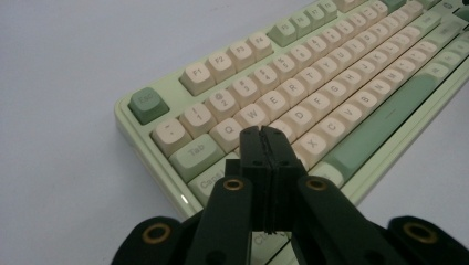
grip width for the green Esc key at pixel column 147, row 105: 2 centimetres
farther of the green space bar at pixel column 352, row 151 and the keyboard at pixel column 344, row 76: the keyboard
